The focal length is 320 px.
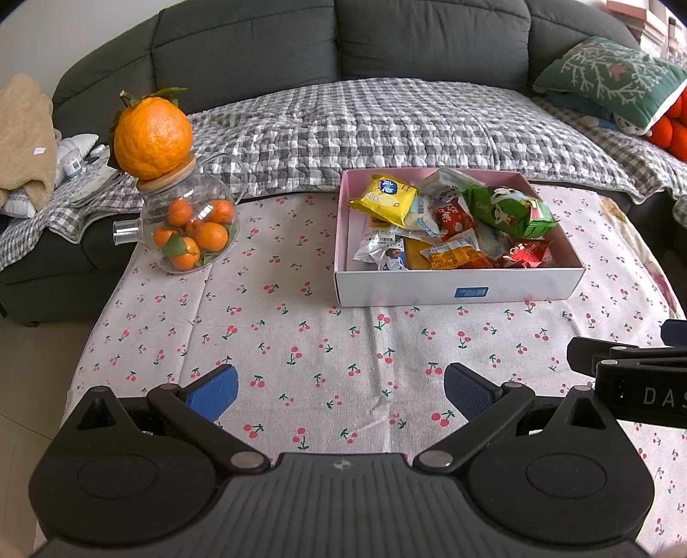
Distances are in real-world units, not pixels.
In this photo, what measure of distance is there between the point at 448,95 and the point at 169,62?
0.822 m

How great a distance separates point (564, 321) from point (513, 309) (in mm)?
59

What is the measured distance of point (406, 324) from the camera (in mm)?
286

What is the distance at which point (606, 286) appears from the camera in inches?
11.12

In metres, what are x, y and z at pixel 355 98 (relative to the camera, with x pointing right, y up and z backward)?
(0.032, 0.410, -0.590)

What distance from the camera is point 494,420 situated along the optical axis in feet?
0.239

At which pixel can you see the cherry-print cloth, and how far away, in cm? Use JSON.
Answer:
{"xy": [301, 344], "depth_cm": 28.9}

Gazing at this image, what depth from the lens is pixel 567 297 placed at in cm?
27.8

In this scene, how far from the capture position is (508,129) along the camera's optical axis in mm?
430

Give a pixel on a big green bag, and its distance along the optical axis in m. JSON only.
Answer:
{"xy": [509, 210], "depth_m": 0.278}

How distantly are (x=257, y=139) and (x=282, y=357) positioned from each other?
35.4cm

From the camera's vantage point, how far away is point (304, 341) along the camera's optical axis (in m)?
0.290

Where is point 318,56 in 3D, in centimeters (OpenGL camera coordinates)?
(-6.1, 64.9, -70.6)

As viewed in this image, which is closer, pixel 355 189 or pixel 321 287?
pixel 321 287

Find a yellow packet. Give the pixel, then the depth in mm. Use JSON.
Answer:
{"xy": [384, 198], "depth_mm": 332}

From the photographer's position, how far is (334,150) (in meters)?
0.423

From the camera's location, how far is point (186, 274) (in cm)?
37.7

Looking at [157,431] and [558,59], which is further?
[558,59]

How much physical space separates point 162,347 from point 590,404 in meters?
0.355

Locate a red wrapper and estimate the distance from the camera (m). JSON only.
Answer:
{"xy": [526, 253], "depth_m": 0.273}

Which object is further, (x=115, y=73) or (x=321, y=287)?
(x=115, y=73)
